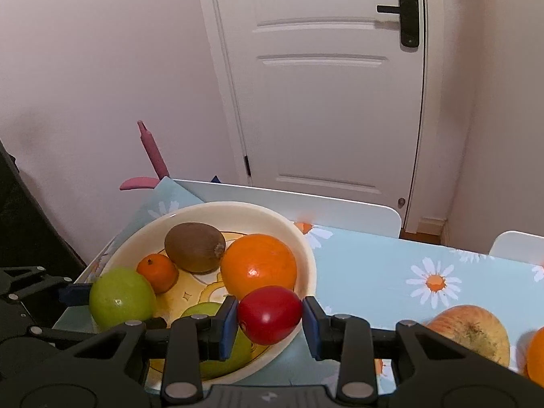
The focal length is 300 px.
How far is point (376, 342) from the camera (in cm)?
8.8
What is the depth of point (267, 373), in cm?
21.0
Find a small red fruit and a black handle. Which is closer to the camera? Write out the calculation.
Small red fruit: at (270, 314), depth ≈ 12.6 cm
Black handle: at (409, 13), depth ≈ 68.6 cm
Depths: 12.6 < 68.6
Answer: small red fruit
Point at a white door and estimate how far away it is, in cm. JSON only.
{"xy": [324, 85], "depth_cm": 100.9}
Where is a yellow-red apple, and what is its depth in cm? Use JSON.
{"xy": [470, 328], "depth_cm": 14.6}
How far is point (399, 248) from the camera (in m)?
0.277
